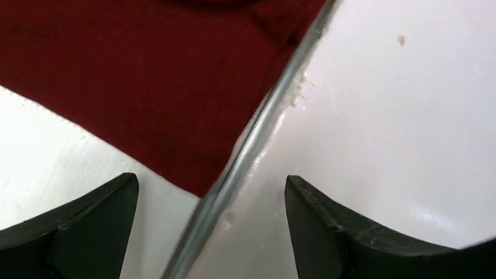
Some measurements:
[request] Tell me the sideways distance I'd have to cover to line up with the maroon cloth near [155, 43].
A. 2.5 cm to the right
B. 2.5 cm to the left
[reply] B
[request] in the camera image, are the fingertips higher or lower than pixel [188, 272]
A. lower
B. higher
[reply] B
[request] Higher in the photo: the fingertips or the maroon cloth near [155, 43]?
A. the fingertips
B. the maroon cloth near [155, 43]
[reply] B
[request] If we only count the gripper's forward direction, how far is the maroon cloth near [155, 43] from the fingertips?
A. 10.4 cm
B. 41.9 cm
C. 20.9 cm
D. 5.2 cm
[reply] D
